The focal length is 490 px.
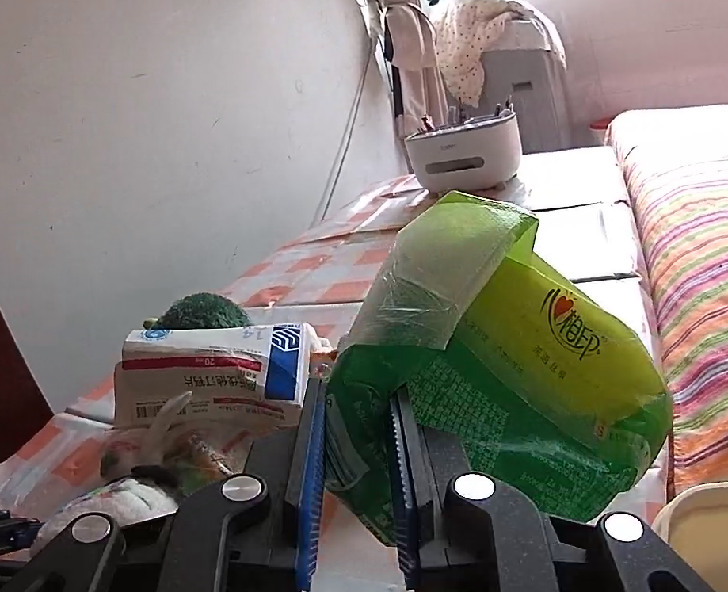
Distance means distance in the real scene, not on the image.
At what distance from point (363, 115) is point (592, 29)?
1.58 metres

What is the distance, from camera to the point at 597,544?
64 mm

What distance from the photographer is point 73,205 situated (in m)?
0.68

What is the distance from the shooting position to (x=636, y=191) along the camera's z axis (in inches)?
28.49

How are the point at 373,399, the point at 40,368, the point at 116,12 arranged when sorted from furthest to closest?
the point at 116,12
the point at 40,368
the point at 373,399

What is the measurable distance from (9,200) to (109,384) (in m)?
0.35

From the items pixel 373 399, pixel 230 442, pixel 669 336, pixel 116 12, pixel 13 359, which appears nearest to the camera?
pixel 373 399

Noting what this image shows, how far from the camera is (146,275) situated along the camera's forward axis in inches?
31.98

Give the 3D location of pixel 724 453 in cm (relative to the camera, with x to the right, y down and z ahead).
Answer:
(22.0, 9.8, 22.6)

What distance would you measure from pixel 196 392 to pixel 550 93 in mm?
2096

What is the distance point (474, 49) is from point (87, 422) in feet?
6.64

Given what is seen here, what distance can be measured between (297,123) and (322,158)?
5.27 inches

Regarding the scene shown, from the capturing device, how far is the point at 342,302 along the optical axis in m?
0.55

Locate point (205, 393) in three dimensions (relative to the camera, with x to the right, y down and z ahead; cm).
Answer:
(-9.9, 6.2, 29.3)

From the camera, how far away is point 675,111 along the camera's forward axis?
3.669 ft

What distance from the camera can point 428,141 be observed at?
837 millimetres

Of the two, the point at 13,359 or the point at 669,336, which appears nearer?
the point at 669,336

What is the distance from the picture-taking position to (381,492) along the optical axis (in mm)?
109

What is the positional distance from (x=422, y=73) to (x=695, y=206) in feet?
4.73

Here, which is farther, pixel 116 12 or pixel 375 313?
pixel 116 12

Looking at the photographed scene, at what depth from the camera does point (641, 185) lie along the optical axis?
2.374 ft

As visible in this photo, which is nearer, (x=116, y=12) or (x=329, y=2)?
(x=116, y=12)

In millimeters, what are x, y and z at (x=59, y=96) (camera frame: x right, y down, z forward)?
(-505, -327, 644)
